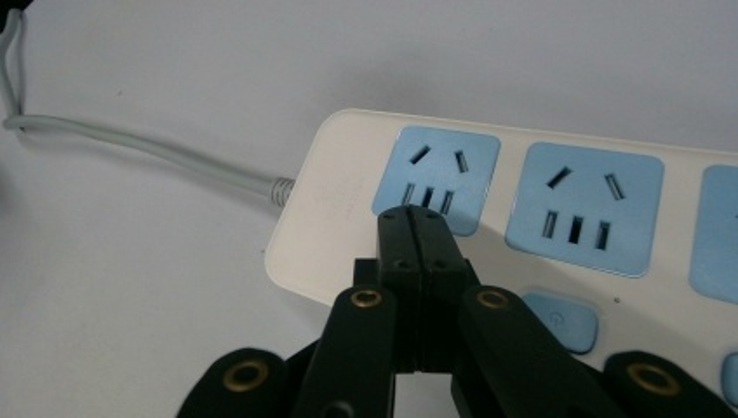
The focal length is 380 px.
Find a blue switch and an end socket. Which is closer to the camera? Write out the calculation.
Blue switch: at (561, 319), depth ≈ 9.2 cm
End socket: at (441, 175), depth ≈ 11.8 cm
Compare the depths: 9.2 < 11.8
Closer to the camera: blue switch
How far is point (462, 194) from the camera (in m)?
0.113
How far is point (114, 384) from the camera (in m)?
0.167
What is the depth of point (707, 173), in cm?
9.3
